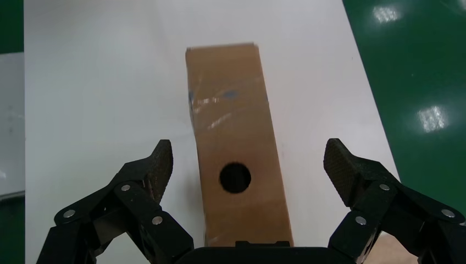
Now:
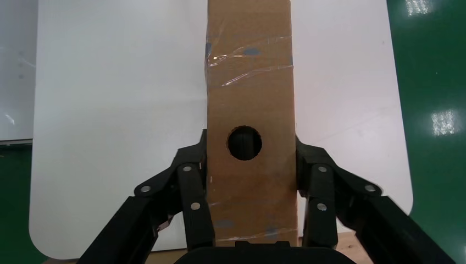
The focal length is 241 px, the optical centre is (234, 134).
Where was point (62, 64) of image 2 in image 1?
[52, 115]
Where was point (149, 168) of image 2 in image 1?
hidden
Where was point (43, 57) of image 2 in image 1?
[33, 111]
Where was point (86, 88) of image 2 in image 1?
[77, 135]
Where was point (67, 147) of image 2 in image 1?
[63, 196]
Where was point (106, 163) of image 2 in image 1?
hidden
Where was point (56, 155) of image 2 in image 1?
[52, 206]
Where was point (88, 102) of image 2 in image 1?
[80, 148]
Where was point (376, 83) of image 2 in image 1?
[356, 93]
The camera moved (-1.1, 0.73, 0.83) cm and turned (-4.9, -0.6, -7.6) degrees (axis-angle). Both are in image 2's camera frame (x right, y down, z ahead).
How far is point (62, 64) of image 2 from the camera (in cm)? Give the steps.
In image 1: (52, 115)
Lens distortion: small
Corrected for the turn = (52, 115) rotated by (4.9, 0.6, 7.6) degrees = (59, 70)
Parallax in y = 70 − 64 = 6 px, too small to triangulate
Depth ≈ 35.5 cm
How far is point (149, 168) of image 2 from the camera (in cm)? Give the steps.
In image 1: hidden, so can't triangulate
Depth ≈ 34.8 cm
